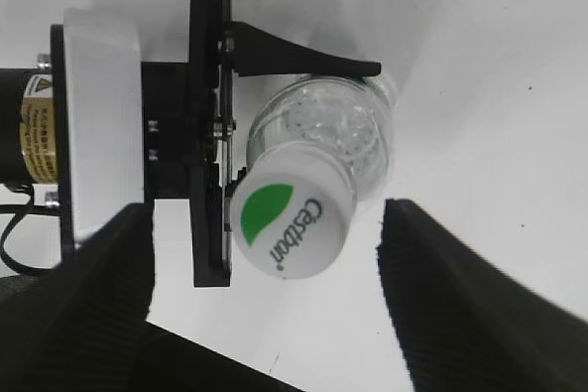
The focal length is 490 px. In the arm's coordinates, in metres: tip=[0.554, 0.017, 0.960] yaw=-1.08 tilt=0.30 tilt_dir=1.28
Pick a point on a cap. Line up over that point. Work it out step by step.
Cap: pixel (291, 218)
Spot straight below the gripper: (273, 226)
Error right in the image ≈ 0.004 m
Error up in the image ≈ 0.003 m
Image right, in the arm's axes = (cos(yaw), sin(yaw)) = (cos(-1.08), sin(-1.08)) = (0.471, -0.882)
Image up, in the arm's axes = (-sin(yaw), cos(yaw)) = (0.882, 0.471)
Move = error right * image right + error up * image up = 0.004 * (0.471, -0.882) + 0.003 * (0.882, 0.471) = (0.005, -0.002) m
Goal = tip + move = (0.554, 0.017) + (0.005, -0.002) = (0.559, 0.015) m
Length of the move = sqrt(0.005^2 + (-0.002)^2) = 0.005 m
Lined up before the move (within 0.02 m)? 0.005 < 0.02, so yes
